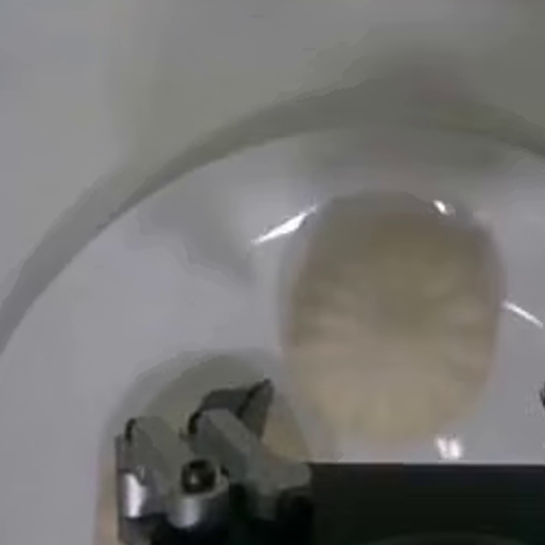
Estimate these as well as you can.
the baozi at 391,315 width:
81 mm
